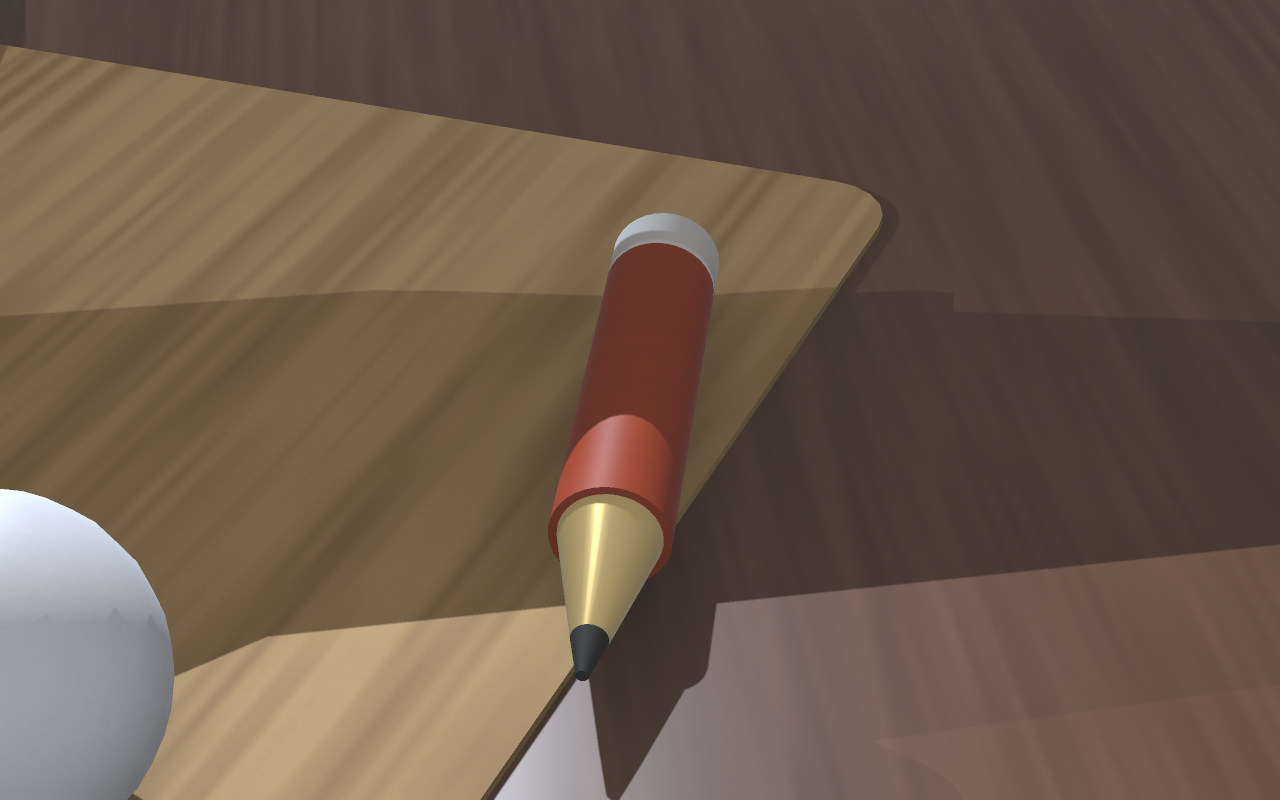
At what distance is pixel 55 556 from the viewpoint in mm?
257

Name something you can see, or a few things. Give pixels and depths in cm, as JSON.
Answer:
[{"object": "marker", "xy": [632, 426], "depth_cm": 31.1}]

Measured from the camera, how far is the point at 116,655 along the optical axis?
0.257 m

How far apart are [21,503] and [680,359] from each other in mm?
100

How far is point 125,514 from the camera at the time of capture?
1.078ft

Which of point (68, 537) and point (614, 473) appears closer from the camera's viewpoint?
point (68, 537)

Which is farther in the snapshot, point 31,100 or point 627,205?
point 31,100

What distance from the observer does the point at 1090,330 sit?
355 millimetres

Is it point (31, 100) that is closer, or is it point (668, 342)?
point (668, 342)

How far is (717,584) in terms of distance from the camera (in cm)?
31.1

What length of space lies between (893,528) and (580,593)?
0.050 m

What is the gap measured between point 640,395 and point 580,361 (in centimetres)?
3.8

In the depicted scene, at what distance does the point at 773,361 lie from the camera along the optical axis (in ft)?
1.151

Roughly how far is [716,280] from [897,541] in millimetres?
70

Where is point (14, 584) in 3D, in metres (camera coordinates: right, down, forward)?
(-0.066, 0.019, 0.252)

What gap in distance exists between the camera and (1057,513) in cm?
31.9

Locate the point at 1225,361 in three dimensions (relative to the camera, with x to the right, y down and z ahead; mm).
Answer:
(85, -6, 346)

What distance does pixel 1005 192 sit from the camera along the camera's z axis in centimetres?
39.0
